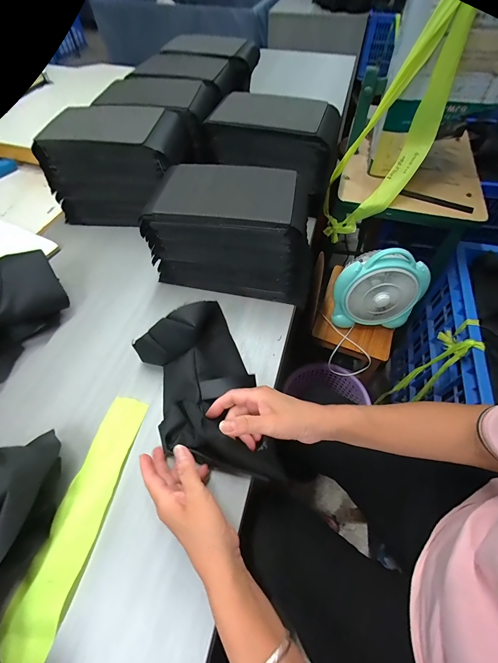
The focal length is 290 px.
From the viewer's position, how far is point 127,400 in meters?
0.452

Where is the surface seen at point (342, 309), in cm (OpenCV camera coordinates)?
(26.1, -6.2, 82.0)

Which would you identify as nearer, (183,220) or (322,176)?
(183,220)

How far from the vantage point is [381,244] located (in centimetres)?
150.5

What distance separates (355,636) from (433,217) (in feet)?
2.568

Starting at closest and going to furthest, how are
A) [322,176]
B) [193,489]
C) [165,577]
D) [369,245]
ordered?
1. [193,489]
2. [165,577]
3. [322,176]
4. [369,245]

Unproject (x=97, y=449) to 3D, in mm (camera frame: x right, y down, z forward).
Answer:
(-213, 166, 413)

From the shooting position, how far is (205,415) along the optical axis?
1.298 ft

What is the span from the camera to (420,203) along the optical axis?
2.317 ft

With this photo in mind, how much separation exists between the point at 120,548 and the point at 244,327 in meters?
0.347

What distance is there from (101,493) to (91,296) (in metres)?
0.346

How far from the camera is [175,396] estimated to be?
0.418m

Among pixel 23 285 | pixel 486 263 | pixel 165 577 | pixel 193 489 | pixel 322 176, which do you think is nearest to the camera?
pixel 193 489

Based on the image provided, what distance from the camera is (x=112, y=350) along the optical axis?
1.646 feet

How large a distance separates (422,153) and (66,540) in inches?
36.38

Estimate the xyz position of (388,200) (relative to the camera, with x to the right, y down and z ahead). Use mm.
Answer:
(327, -308, 689)

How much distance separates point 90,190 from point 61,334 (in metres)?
0.320

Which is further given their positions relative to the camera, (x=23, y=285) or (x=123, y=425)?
(x=23, y=285)

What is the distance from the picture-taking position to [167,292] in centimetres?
56.6

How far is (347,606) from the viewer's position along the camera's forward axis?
1.296 feet

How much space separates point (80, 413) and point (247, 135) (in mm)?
604

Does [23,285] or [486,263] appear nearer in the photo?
[23,285]

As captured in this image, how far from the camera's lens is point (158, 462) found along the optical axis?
0.387 metres
